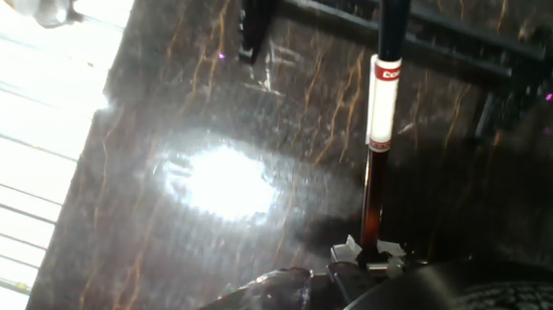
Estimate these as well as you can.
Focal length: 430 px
**Question:** How much farther from the camera is point (496, 232) than the pen rack located at (438, 27), in mm? Reply in plain English.
**Answer:** Relative to the pen rack located at (438, 27), point (496, 232) is further back by 99 millimetres.

**Question:** Depth estimate for point (98, 83), please. Use mm. Reply in plain English.
**Answer:** The picture puts point (98, 83) at a depth of 446 millimetres.

**Question:** Please report the distance between the lens and point (230, 22). Use mm. Reply in plain English.
**Answer:** Along the camera's viewing axis, point (230, 22) is 447 millimetres out.

**Question:** What's the camera's distance to point (471, 64), in mm? Reply in plain English.
**Answer:** The depth at point (471, 64) is 376 millimetres.

**Question:** What's the camera's distance to point (530, 249), in mm? Reply in plain English.
**Answer:** The depth of point (530, 249) is 430 millimetres.

**Question:** Tell me the distance from the viewpoint to point (308, 96). Use mm. Reply in plain English.
**Answer:** Point (308, 96) appears at a camera distance of 441 millimetres.

**Question:** need distance point (471, 64) to point (98, 83)
Use mm. Reply in plain English.
**Answer:** The direct distance between point (471, 64) and point (98, 83) works out to 355 millimetres.

**Question:** what is distance of point (472, 5) to the camera
Use mm. Reply in plain English.
**Answer:** The estimated depth of point (472, 5) from the camera is 445 millimetres.

